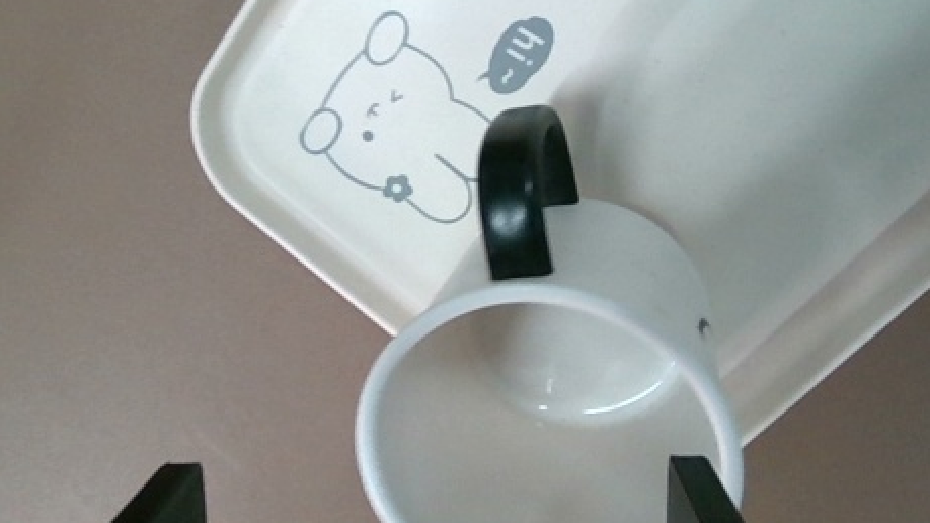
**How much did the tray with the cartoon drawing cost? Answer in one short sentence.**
The photo can't tell me what the tray cost.

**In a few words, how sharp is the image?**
Slightly soft and a bit grainy

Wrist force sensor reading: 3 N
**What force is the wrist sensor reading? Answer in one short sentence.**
The wrist sensor reads 3 N.

**Could you estimate how far the cup seen at (546, 479) is from the camera in inches? Leave out the unit.**
9.4

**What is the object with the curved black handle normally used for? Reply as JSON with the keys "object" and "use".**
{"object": "mug", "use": "holding drinks"}

**left or right of the gripper, the cup seen at (546, 479)?**
right

